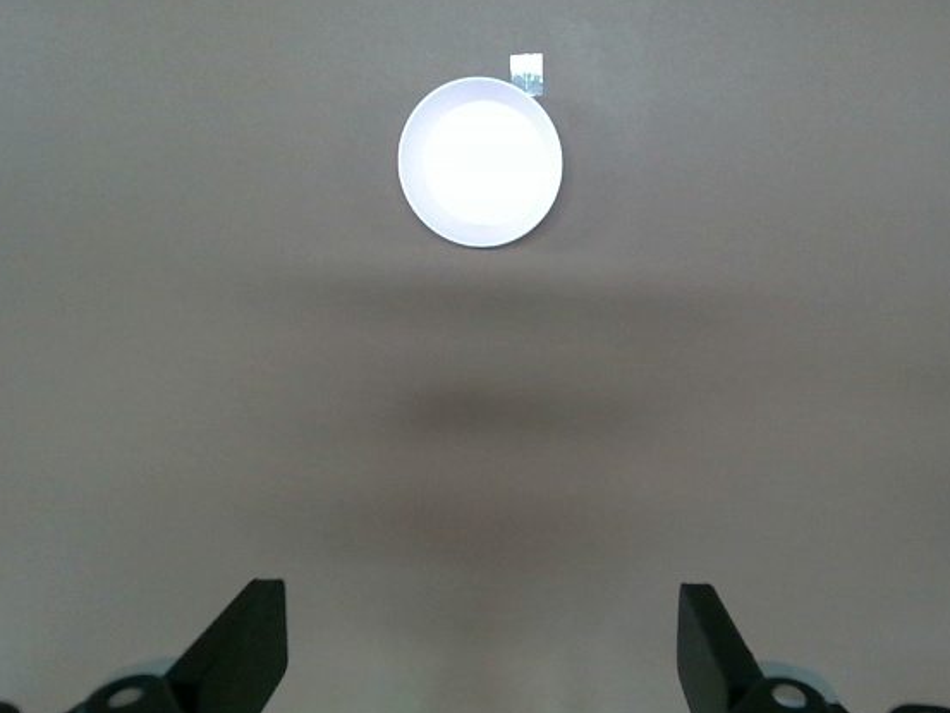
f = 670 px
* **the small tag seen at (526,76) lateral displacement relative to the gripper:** right: 0.9 cm
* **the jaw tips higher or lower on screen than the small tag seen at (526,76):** lower
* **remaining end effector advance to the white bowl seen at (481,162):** 37.1 cm
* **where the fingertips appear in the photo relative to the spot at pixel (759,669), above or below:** above
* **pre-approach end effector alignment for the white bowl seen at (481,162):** left: 2.6 cm / up: 17.2 cm
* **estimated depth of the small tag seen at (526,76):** 50.4 cm
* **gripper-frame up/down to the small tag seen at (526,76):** up: 23.5 cm
